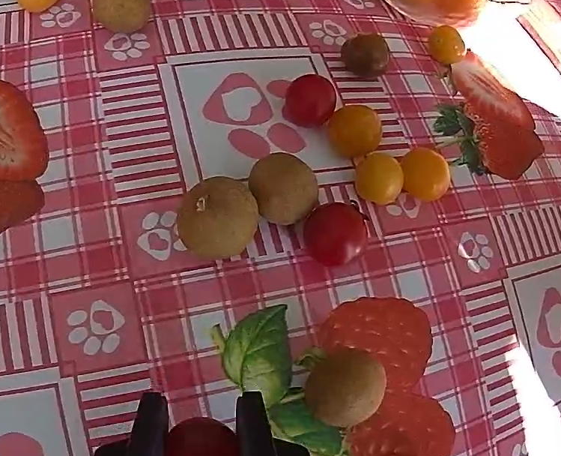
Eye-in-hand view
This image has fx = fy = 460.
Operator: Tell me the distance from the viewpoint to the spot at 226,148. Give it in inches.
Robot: ~6.9 inches
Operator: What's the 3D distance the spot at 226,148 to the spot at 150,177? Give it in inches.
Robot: ~1.2 inches
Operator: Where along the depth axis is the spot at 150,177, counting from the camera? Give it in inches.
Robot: ~6.5 inches
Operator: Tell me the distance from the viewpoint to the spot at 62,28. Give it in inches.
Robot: ~7.2 inches
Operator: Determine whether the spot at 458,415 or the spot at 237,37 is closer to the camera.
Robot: the spot at 458,415
